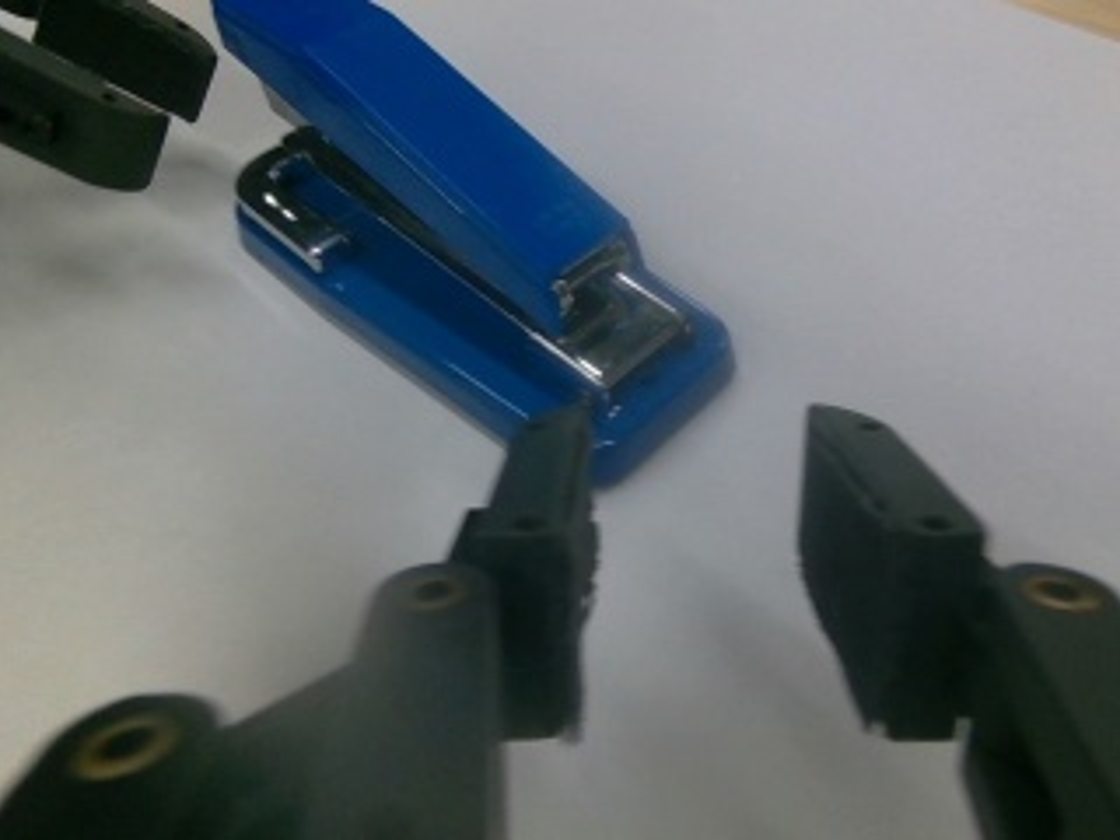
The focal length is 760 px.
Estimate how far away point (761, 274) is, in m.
0.188
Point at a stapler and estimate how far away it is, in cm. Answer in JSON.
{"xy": [509, 232], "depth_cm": 14.0}
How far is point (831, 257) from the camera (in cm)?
19.1
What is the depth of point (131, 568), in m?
0.143
